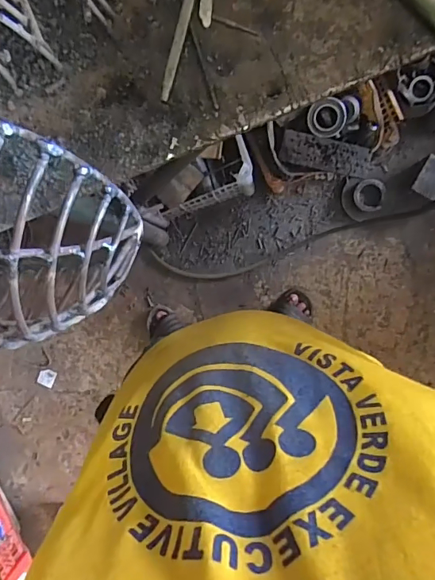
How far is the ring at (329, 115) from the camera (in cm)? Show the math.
Edge pixels: (306, 116), (347, 116)
Physical size ≈ 9.4 cm
Size in the image = 347 - 306 = 41 px
Focal length ≈ 460 px
Depth = focal length * physical size / size in the image = 460 * 9.4 / 41 = 105.5 cm
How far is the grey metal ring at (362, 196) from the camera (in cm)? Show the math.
Edge pixels: (369, 178), (369, 212)
Physical size ≈ 9.0 cm
Size in the image = 212 - 178 = 34 px
Depth = focal length * physical size / size in the image = 460 * 9.0 / 34 = 121.8 cm
